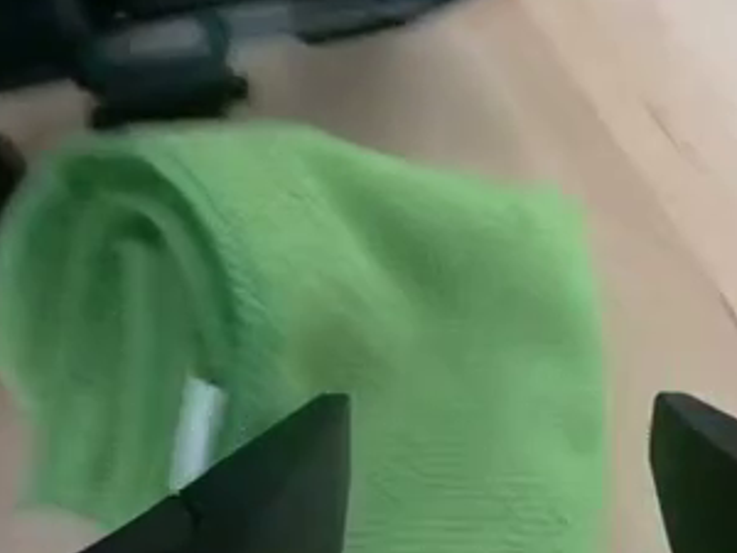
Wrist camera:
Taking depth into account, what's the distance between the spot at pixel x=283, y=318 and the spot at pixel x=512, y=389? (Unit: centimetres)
4.8 centimetres

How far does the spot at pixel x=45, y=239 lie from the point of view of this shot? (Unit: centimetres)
13.5 centimetres

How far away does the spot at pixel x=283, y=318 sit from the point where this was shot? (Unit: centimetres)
11.9 centimetres

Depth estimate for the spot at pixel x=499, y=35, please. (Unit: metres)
0.214 metres

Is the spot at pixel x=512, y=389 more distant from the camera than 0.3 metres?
No

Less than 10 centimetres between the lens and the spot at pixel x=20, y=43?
No

